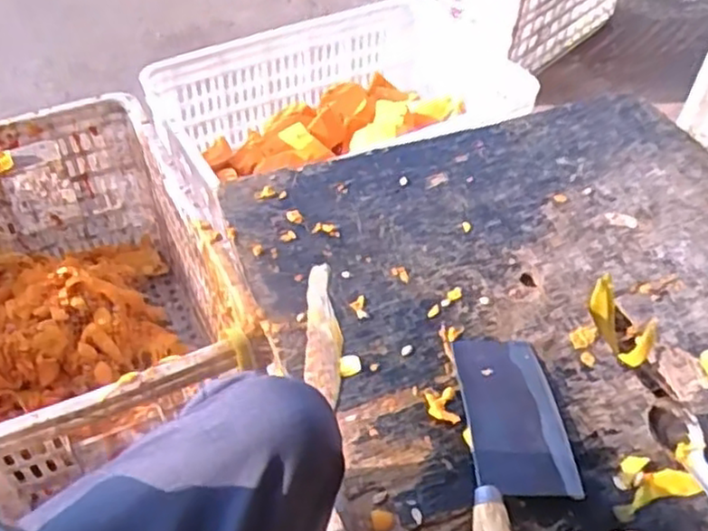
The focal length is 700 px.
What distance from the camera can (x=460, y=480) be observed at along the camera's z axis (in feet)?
1.979

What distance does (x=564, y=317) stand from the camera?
0.750 meters

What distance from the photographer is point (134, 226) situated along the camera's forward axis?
1.187 m

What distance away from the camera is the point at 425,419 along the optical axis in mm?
648

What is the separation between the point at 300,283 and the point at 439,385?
192mm

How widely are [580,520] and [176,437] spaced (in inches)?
13.46

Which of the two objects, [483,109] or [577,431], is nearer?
[577,431]

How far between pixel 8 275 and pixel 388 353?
0.699 m

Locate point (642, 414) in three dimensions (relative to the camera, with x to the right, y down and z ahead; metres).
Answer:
(0.263, 0.138, 0.657)

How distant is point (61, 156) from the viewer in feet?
3.513

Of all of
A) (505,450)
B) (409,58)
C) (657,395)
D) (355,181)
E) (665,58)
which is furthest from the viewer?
(665,58)

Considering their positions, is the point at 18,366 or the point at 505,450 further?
the point at 18,366

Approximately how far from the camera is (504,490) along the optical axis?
0.592 metres

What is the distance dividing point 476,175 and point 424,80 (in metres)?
0.568

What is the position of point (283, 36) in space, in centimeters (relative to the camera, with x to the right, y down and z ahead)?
(-12.4, -39.4, 122.7)

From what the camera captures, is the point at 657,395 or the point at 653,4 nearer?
the point at 657,395

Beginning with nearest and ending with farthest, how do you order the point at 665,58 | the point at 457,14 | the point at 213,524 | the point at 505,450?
1. the point at 213,524
2. the point at 505,450
3. the point at 457,14
4. the point at 665,58

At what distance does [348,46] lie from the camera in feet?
4.297

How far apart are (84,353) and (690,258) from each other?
79.1cm

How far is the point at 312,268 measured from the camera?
78.0 cm

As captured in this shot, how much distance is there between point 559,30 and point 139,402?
136.4 cm

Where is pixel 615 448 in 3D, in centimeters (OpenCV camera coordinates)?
(23.1, 16.3, 63.2)

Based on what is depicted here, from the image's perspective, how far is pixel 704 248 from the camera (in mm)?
826
